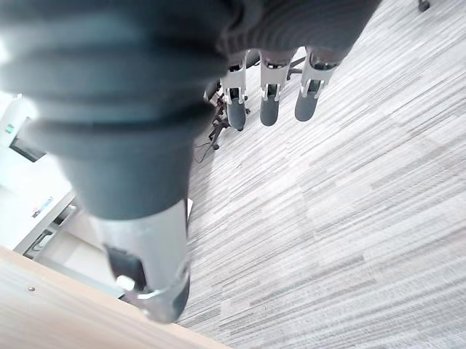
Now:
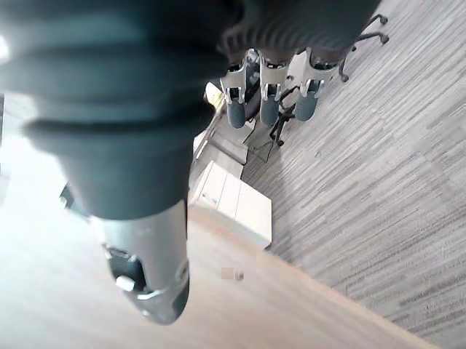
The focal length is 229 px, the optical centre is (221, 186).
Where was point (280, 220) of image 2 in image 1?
[195, 222]
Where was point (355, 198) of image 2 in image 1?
[250, 212]
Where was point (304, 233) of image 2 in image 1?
[208, 236]
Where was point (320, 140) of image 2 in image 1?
[244, 154]
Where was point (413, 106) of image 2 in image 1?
[308, 144]
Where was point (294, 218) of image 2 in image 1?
[205, 222]
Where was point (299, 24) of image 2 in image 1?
on the gripper
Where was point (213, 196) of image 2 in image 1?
hidden
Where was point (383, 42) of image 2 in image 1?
hidden
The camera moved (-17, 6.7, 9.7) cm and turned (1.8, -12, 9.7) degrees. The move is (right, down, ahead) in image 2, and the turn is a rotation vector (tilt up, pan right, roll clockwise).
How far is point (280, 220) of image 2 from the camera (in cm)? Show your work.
Match in image 1: (195, 222)
Lens distortion: small
With the camera's turn undone = (195, 222) rotated by (-1.8, 12, -9.7) degrees = (250, 229)
Shift in x = 250 - 280 = -30 px
Pixels from centre = 250 - 221 = 29 px
Depth = (focal length × move right - pixels from centre × move ahead) / shift = (229 × (-17) - 29 × 9.7) / (-30) = (-3893 - 281.3) / (-30) = -4174.3 / (-30) = 139.1 cm
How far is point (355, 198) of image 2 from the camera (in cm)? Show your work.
Match in image 1: (250, 212)
Lens distortion: small
With the camera's turn undone = (250, 212) rotated by (-1.8, 12, -9.7) degrees = (306, 211)
Shift in x = 306 - 355 = -49 px
Pixels from centre = 306 - 221 = 85 px
Depth = (focal length × move right - pixels from centre × move ahead) / shift = (229 × (-17) - 85 × 9.7) / (-49) = (-3893 - 824.5) / (-49) = -4717.5 / (-49) = 96.3 cm
